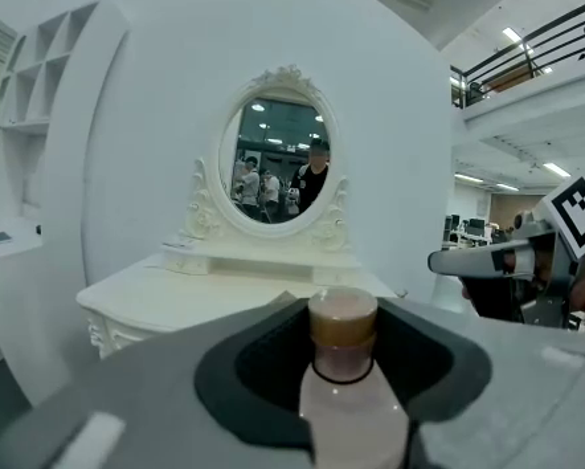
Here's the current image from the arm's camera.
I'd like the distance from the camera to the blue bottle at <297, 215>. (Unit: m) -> I don't see a blue bottle.
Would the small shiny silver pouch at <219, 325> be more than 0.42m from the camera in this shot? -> I can't see the small shiny silver pouch here.
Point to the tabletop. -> <178, 297>
